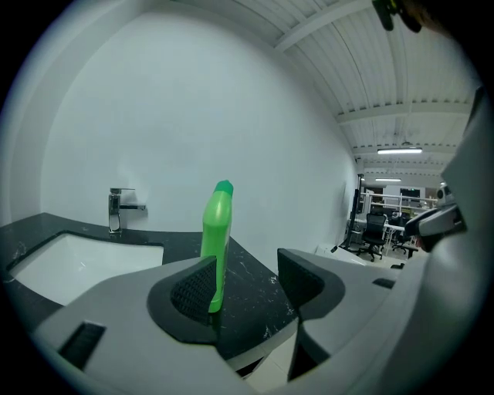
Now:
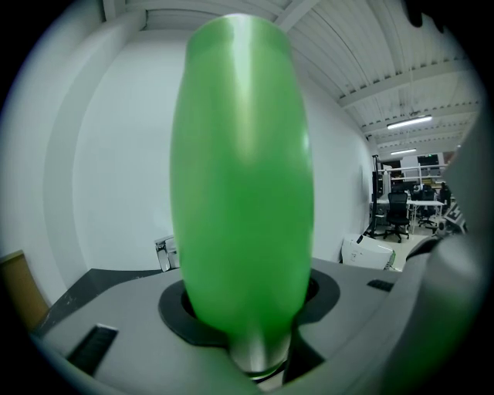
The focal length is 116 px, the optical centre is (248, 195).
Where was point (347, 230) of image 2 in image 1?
[322, 239]
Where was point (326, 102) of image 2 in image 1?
[324, 114]
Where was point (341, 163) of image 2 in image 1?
[326, 173]
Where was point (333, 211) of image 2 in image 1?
[311, 215]
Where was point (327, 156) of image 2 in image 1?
[314, 161]
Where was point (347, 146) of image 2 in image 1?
[335, 161]
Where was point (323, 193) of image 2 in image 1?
[304, 194]
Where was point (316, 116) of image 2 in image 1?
[311, 121]
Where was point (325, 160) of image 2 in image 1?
[311, 163]
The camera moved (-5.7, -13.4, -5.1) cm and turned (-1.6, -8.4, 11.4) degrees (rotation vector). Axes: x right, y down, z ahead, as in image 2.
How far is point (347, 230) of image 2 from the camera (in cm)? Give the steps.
In image 1: (322, 239)
Lens distortion: too large to triangulate
Depth by eye ≈ 137.2 cm
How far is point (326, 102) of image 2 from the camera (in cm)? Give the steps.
In image 1: (324, 114)
Lens distortion: too large to triangulate
Depth by eye ≈ 116.0 cm
